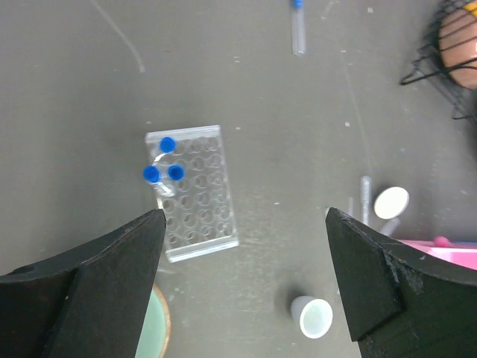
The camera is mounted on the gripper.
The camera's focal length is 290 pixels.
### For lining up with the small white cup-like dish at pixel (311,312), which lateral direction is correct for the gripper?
right

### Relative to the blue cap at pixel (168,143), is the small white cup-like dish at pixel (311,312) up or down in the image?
down

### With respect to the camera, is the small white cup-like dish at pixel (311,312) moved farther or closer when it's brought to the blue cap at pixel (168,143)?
closer

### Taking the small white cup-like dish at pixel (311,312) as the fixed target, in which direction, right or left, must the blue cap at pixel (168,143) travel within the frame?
right

